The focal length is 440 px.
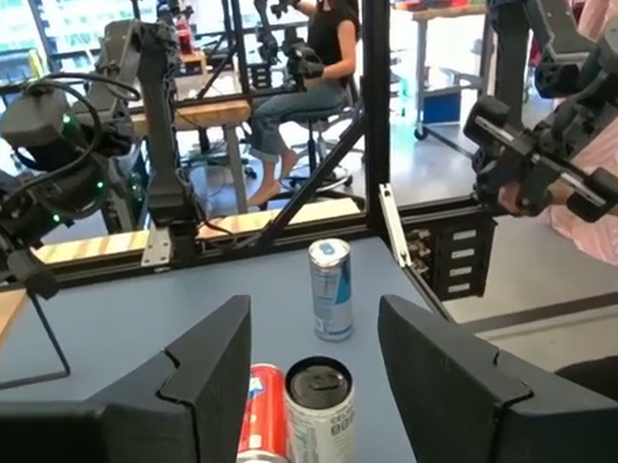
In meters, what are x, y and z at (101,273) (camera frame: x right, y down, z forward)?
(-0.362, 0.074, 0.745)

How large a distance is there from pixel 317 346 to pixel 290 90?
1.641m

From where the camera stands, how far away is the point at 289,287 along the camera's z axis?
705 mm

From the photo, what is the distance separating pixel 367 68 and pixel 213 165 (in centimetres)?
184.7

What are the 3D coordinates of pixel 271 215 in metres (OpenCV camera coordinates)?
(-0.079, -0.033, 0.910)

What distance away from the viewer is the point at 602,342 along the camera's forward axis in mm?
1641

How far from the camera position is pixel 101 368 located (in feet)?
1.857

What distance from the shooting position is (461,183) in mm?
2813

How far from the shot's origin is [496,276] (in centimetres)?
200.6

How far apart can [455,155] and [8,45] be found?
10.867ft

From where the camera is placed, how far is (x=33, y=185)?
16.26 inches

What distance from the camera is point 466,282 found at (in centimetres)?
92.8

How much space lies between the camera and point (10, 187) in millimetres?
402

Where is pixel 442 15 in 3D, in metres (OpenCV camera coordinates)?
(0.889, -1.453, 3.061)

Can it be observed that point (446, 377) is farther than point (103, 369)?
No

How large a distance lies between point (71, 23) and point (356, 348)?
351.8 cm

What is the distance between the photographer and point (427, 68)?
3629mm

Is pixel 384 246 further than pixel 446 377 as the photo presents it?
Yes

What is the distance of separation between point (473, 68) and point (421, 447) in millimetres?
4068

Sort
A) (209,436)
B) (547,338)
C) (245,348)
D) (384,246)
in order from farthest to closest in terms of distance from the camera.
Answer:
1. (547,338)
2. (384,246)
3. (245,348)
4. (209,436)

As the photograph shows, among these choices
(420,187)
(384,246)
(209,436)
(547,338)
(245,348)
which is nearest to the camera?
(209,436)

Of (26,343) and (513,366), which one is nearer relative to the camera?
(513,366)

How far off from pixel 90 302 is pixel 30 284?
30.3 cm
